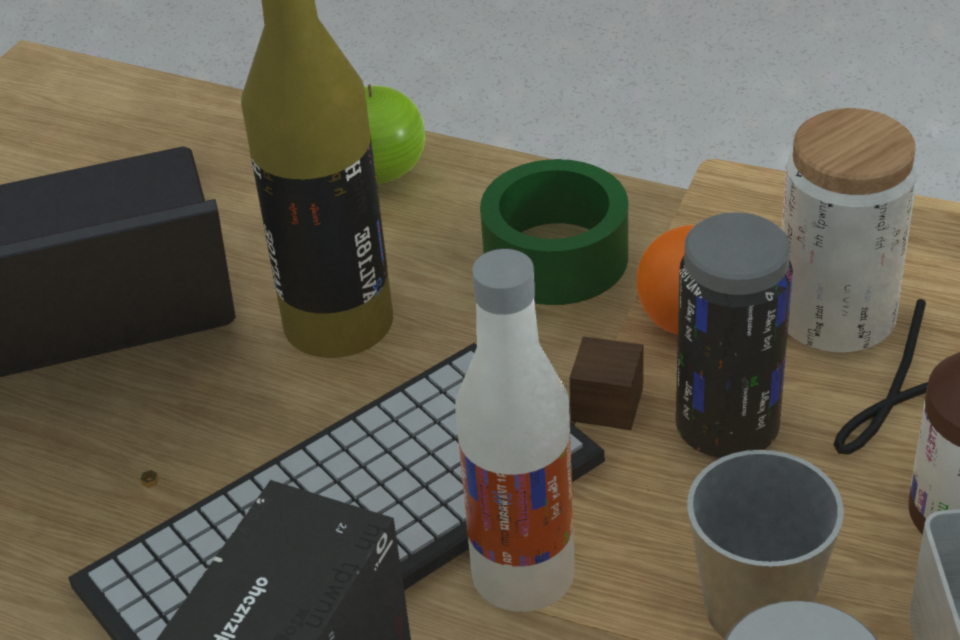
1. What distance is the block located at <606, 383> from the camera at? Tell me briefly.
I'd estimate 40.8 inches.
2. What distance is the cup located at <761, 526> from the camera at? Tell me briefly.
I'd estimate 37.4 inches.
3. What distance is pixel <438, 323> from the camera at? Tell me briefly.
I'd estimate 45.1 inches.
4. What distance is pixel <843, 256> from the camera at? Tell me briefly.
I'd estimate 40.9 inches.
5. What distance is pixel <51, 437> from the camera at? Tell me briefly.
I'd estimate 42.8 inches.
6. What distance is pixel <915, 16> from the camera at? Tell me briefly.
I'd estimate 99.4 inches.
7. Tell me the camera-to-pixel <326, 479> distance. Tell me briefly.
The camera is 40.2 inches from pixel <326, 479>.
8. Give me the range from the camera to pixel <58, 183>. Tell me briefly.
It's 50.0 inches away.
